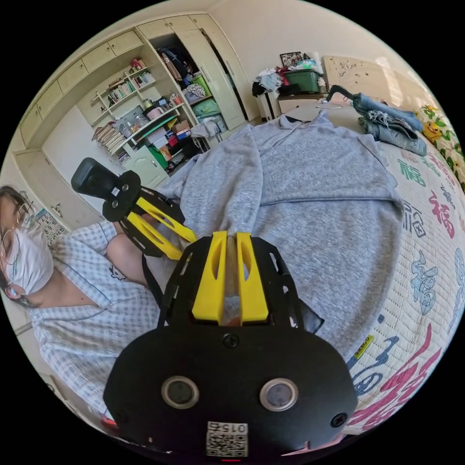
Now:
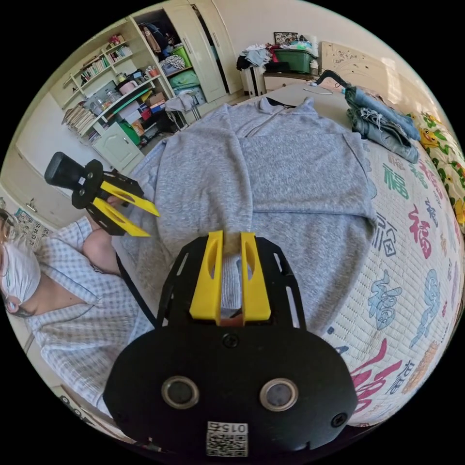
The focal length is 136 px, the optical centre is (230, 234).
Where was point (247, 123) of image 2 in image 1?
[271, 138]
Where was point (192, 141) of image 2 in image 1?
[222, 154]
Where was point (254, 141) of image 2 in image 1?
[280, 149]
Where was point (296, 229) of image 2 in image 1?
[331, 215]
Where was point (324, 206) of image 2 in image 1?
[354, 191]
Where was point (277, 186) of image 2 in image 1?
[307, 180]
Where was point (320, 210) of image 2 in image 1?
[351, 196]
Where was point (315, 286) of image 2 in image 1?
[360, 267]
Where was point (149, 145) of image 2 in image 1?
[176, 169]
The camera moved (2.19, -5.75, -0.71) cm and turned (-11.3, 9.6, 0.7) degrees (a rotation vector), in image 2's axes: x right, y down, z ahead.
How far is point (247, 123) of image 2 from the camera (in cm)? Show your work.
In image 1: (271, 138)
Lens distortion: too large to triangulate
Depth by eye: about 33.3 cm
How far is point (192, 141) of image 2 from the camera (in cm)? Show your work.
In image 1: (222, 154)
Lens distortion: too large to triangulate
Depth by eye: about 33.0 cm
